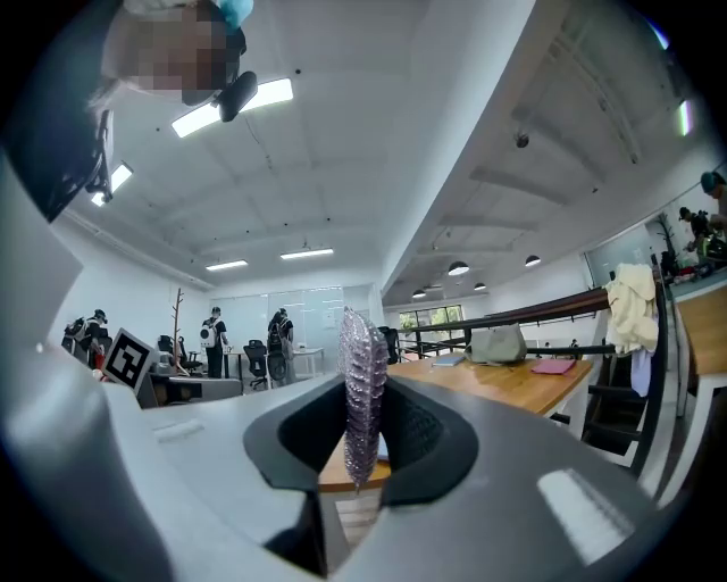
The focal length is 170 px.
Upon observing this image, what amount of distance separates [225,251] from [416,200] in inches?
197.26

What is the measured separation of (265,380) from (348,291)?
2.93 meters

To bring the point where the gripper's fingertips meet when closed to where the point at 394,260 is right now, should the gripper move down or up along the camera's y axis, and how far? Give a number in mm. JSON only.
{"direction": "up", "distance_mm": 624}

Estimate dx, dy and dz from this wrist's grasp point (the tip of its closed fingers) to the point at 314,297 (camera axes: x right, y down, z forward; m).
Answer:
(-1.290, 0.112, 4.278)

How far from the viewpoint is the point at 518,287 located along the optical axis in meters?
4.49

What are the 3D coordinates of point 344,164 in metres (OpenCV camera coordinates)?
(-0.318, -2.147, 2.507)

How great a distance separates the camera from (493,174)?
103.37 inches

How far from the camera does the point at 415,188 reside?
73.59 inches

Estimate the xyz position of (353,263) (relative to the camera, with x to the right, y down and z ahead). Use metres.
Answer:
(-0.271, -0.775, 4.713)

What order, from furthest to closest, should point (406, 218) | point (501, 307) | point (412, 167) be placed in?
1. point (501, 307)
2. point (406, 218)
3. point (412, 167)

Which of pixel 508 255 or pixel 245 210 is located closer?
pixel 245 210

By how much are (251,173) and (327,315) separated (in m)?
3.47

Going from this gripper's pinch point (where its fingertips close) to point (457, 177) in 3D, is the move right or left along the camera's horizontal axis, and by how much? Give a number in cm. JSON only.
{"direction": "right", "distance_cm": 78.7}

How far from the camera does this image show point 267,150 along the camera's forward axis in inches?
79.05

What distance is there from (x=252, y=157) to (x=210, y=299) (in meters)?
4.12

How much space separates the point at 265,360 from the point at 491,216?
21.765 feet

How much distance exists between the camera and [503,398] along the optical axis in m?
0.37

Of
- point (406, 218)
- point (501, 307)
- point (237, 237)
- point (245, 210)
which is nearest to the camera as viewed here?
point (406, 218)

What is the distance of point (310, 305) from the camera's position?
431.0 centimetres

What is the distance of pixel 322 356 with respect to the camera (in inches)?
153.61

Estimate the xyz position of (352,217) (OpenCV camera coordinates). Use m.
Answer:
(-0.256, -1.731, 3.852)

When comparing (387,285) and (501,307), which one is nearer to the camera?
(387,285)

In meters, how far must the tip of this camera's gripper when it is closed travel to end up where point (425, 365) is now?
1.08

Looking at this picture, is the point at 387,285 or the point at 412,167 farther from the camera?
the point at 387,285

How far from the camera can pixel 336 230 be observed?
4184 millimetres

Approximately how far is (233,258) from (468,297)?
7.95m

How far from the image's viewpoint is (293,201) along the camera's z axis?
3.16m
